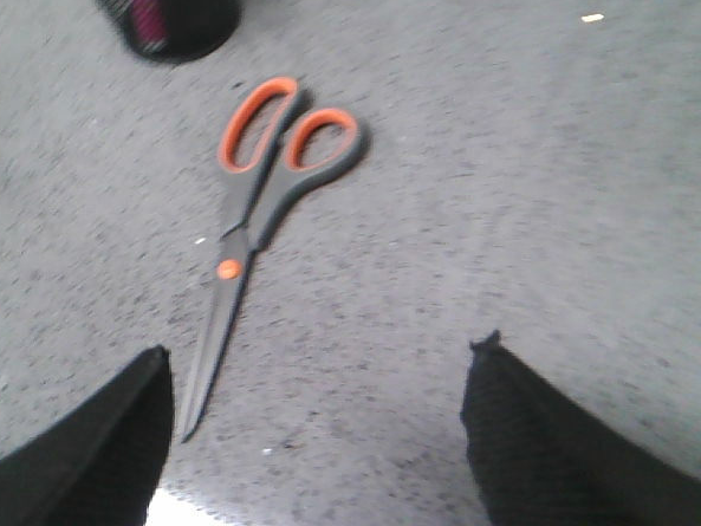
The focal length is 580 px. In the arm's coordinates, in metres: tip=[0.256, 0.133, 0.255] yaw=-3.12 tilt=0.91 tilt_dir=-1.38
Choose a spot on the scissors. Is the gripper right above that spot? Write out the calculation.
Scissors: at (264, 188)
Spot straight below the gripper: (405, 476)
Error right in the picture ≈ -0.058 m
Error up in the picture ≈ 0.139 m
Picture right, in the arm's axes = (cos(yaw), sin(yaw)) = (cos(-3.12), sin(-3.12)) = (-1.000, -0.022)
Picture up, in the arm's axes = (-sin(yaw), cos(yaw)) = (0.022, -1.000)
Move = error right × picture right + error up × picture up = -0.058 × (-1.000, -0.022) + 0.139 × (0.022, -1.000) = (0.061, -0.138) m
Goal = tip + move = (0.256, 0.133) + (0.061, -0.138) = (0.317, -0.005) m
Length of the move = √(0.061² + (-0.138)²) = 0.151 m
Lined up (within 0.02 m)? 0.151 ≥ 0.02, so no
